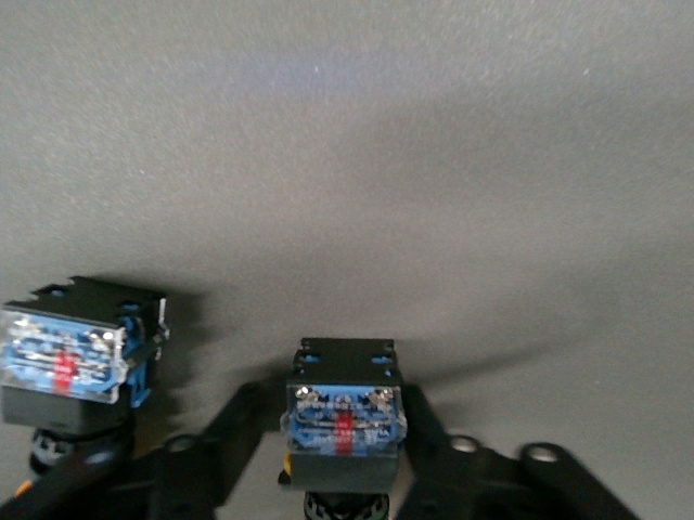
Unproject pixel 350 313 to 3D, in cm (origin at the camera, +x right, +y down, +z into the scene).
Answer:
(0.0, 1.8, 14.6)

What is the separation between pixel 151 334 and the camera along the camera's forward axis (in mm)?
134

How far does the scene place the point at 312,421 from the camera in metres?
0.12

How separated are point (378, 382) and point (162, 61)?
11.5cm

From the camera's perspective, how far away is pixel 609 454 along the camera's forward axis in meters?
0.16

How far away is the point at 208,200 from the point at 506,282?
0.335ft

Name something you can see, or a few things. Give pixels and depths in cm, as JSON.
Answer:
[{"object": "black-blue yellow-capped button", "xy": [344, 420], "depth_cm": 12.4}]

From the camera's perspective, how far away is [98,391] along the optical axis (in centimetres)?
12.0

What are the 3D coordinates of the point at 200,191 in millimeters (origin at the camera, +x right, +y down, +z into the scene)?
(-48, -23, 134)

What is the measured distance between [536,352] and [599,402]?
0.03 m

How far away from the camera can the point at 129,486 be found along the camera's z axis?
0.10m

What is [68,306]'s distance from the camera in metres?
0.12

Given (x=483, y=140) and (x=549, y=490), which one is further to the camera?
(x=483, y=140)

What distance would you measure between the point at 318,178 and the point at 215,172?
33mm

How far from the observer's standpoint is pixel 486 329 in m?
0.15

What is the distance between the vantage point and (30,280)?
144 millimetres

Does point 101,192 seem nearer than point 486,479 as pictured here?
No
